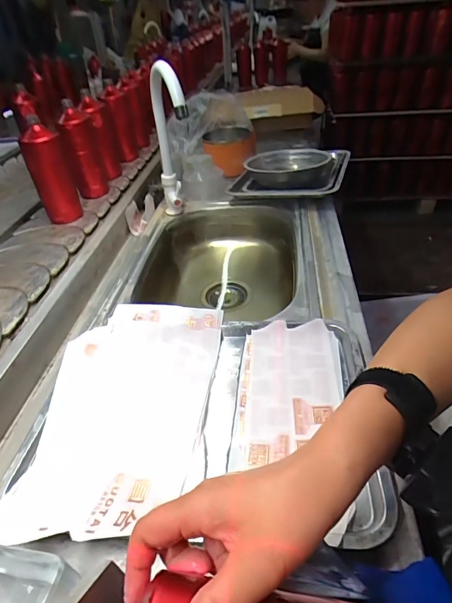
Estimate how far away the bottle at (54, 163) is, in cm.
83.3
